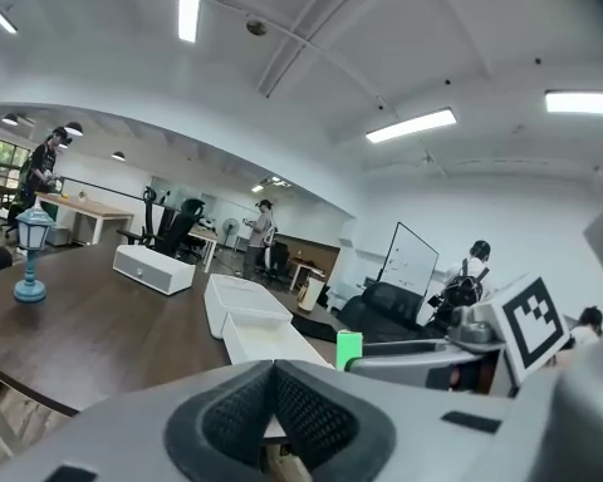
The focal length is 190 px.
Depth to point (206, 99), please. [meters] Point (206, 99) sits about 2.431 meters away.
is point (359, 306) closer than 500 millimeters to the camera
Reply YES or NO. NO
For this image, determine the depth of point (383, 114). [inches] Maybe 102.2 inches.
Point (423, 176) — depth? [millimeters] I'd estimate 3307 millimeters.
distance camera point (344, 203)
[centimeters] Depth: 390.7 centimeters.
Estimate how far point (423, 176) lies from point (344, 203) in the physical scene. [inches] Approximately 63.2 inches.
